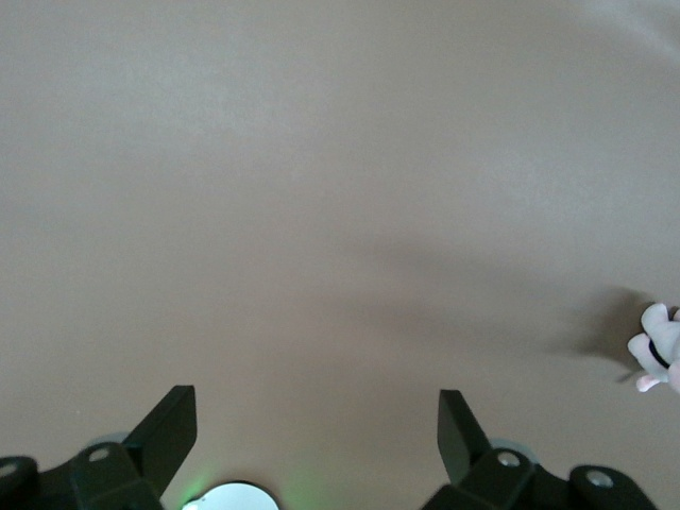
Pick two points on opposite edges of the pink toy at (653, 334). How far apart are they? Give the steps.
Real size ≈ 12.3 cm
Opposite edges: (653, 304), (653, 385)
Size in pixels = 385 − 304 = 81 px
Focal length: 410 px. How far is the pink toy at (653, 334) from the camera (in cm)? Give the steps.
Distance = focal length × real size ÷ size in pixels = 410 × 12.3 ÷ 81 = 62.3 cm
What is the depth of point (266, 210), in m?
0.587
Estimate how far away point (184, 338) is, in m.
0.626
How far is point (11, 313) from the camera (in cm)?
60.9
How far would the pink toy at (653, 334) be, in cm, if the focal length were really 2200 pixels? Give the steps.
Distance = focal length × real size ÷ size in pixels = 2200 × 12.3 ÷ 81 = 334.1 cm
